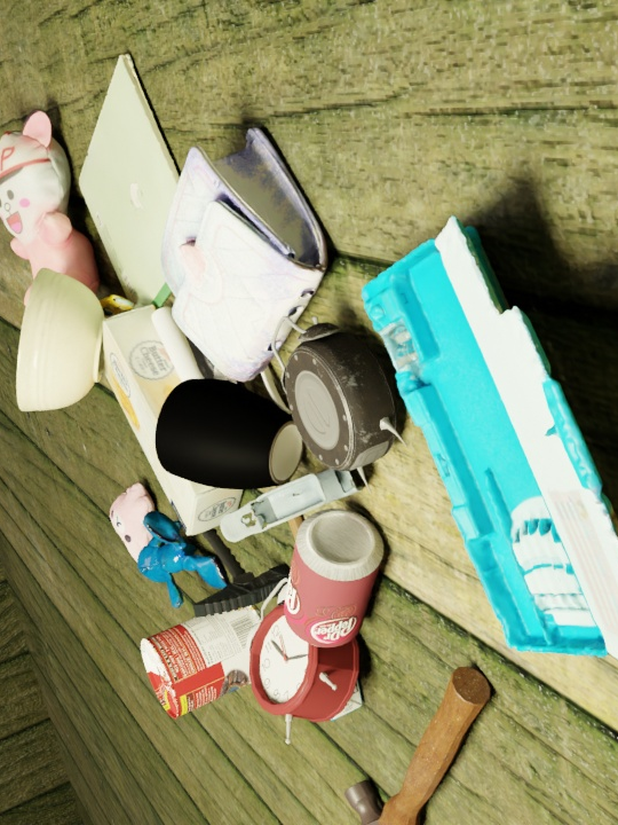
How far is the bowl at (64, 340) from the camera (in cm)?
108.4
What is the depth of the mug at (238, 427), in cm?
84.6
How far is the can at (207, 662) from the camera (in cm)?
108.8
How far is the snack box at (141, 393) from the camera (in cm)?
103.0
